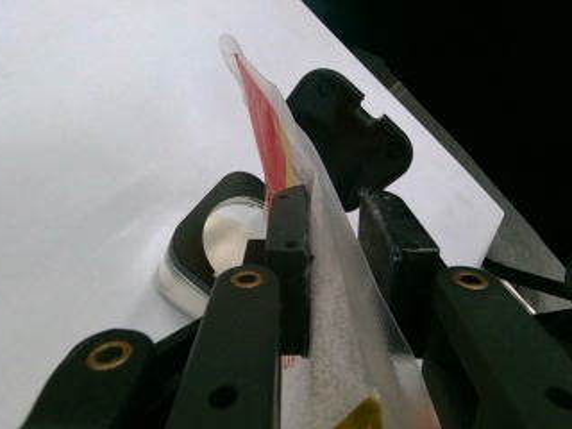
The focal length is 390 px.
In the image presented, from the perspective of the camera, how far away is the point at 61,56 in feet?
0.999

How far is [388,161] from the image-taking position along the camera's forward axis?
202 mm

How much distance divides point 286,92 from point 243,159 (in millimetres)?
97

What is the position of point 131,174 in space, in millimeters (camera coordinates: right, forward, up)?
(-116, 294, 30)

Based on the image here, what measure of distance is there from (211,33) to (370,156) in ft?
0.829

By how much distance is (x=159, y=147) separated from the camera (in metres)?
0.312

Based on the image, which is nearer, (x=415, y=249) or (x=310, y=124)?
(x=415, y=249)

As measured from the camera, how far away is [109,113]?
304mm

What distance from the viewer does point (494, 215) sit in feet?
1.472

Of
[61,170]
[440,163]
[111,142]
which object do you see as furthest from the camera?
[440,163]

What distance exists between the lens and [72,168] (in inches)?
10.94

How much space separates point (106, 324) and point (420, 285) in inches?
9.09

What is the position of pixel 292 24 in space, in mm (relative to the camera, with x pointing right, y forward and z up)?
(7, 428, 211)

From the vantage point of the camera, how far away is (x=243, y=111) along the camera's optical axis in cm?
35.9

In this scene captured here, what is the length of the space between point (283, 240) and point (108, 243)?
22.3cm

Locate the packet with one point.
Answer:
(310, 206)

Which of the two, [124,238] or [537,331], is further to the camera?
[124,238]

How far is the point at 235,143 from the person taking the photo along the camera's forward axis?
1.123 feet
